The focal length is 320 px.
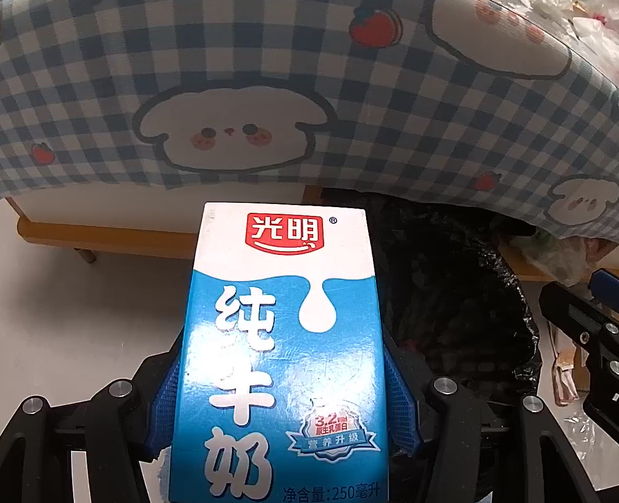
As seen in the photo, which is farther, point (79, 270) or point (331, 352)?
point (79, 270)

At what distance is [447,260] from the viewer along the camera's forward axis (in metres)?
0.310

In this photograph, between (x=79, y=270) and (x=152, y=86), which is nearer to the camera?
(x=152, y=86)

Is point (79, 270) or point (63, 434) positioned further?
point (79, 270)

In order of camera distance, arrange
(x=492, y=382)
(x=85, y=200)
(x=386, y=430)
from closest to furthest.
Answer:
(x=386, y=430)
(x=492, y=382)
(x=85, y=200)

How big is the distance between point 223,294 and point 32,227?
0.411 m

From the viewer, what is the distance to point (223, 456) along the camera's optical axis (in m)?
0.072

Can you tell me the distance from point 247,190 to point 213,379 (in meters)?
0.209

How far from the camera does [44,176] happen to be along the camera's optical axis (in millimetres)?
198

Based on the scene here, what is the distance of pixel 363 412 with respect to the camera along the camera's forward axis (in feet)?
0.273

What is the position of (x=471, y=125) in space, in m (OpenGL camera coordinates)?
(0.108, 0.081, -0.179)

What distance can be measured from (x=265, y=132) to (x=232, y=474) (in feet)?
0.590

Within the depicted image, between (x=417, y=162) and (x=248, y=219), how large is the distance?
0.488 ft

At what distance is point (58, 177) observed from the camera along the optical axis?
20.4cm

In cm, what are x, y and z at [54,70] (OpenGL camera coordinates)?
(-15.0, 11.0, -12.1)

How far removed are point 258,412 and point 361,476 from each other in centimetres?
3.5

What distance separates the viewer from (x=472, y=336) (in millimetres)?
312

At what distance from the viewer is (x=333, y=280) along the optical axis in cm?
10.7

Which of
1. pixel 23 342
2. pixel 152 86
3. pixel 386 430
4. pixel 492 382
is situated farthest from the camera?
pixel 23 342

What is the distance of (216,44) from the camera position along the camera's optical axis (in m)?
0.132

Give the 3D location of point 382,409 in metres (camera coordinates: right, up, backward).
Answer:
(0.022, -0.046, -0.084)

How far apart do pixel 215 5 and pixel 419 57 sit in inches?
4.18

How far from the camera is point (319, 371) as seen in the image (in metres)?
0.089
